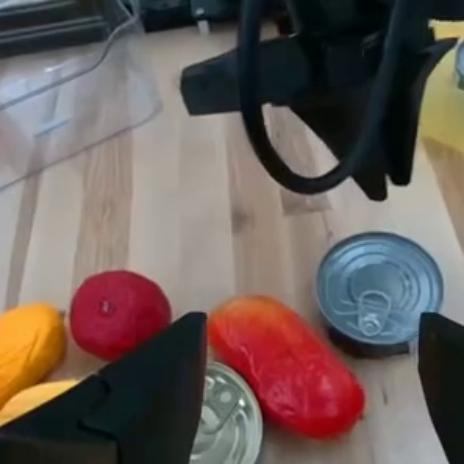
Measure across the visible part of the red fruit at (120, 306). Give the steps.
Physical size ≈ 6.3 cm
Endpoints: (73, 337), (156, 284)
Apparent size = √((156 − 73)² + (337 − 284)²) = 98 px
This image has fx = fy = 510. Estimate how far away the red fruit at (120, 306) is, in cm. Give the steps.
Depth = focal length × physical size / apparent size = 510 × 6.3 / 98 = 32.8 cm
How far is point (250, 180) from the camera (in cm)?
44.9
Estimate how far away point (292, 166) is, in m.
0.45
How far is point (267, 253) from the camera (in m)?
0.41
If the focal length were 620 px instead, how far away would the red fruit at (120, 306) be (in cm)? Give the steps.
Depth = focal length × physical size / apparent size = 620 × 6.3 / 98 = 39.9 cm
